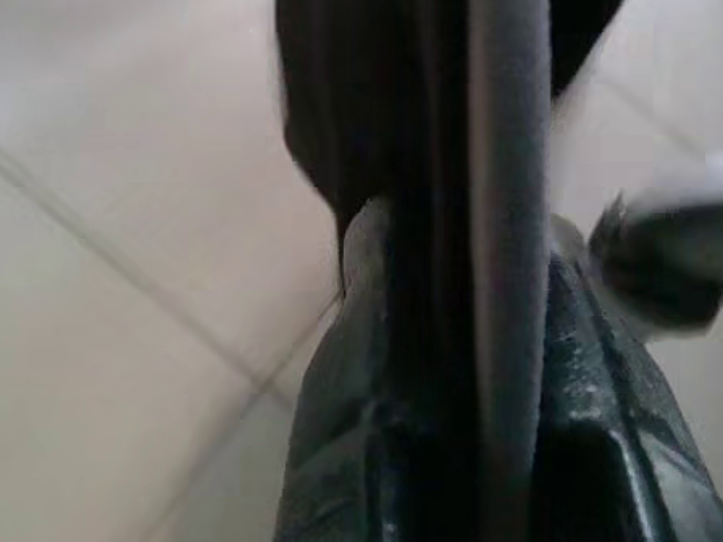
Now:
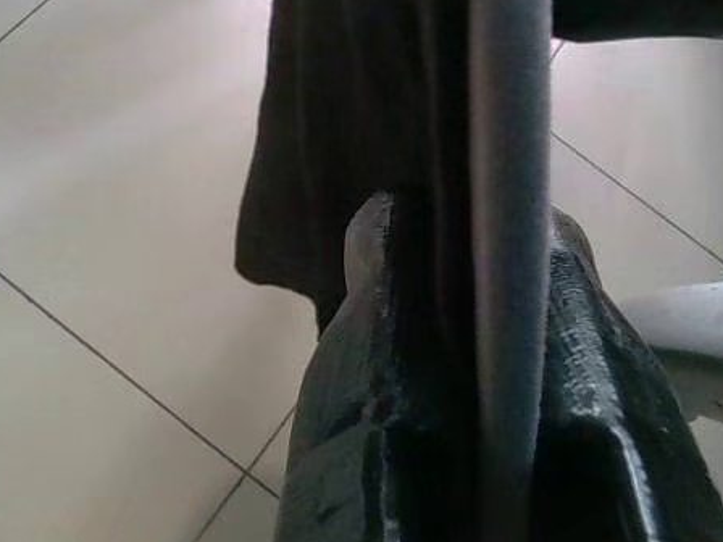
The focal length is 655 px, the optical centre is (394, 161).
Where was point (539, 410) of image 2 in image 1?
on the gripper
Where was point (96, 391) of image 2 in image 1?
[113, 302]
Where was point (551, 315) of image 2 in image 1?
on the gripper
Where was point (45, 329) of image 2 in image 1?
[62, 239]
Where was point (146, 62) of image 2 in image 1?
out of view
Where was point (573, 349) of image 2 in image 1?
on the gripper
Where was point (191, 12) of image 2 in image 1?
out of view
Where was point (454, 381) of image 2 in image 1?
on the gripper
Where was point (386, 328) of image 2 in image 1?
on the gripper
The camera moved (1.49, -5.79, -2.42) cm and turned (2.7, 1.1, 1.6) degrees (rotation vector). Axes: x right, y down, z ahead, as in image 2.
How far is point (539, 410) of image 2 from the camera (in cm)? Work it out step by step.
Same point in image 1: it moves with the camera, so can't triangulate
Depth by eye ≈ 5.9 cm
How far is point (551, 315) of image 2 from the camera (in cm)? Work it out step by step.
Same point in image 1: it moves with the camera, so can't triangulate
Depth by eye ≈ 6.4 cm
